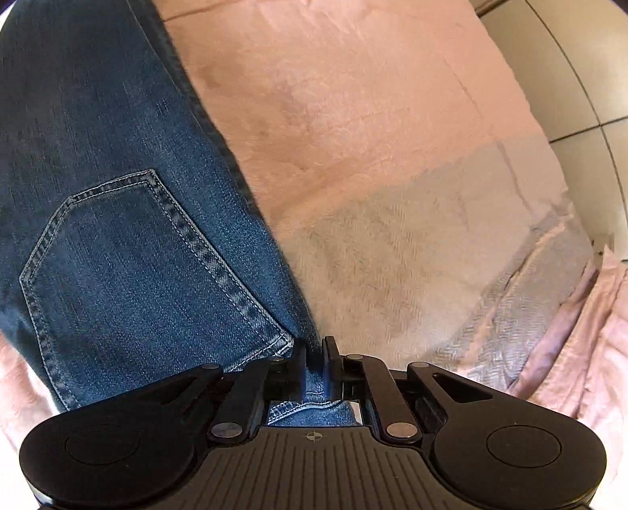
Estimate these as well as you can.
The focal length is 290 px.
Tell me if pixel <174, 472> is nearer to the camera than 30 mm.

No

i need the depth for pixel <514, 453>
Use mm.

42 mm

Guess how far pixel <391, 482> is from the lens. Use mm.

42 mm

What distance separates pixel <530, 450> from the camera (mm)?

41 mm

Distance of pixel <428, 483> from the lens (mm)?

41 mm

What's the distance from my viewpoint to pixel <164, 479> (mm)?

38 mm

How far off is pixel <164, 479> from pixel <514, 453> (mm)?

71 mm

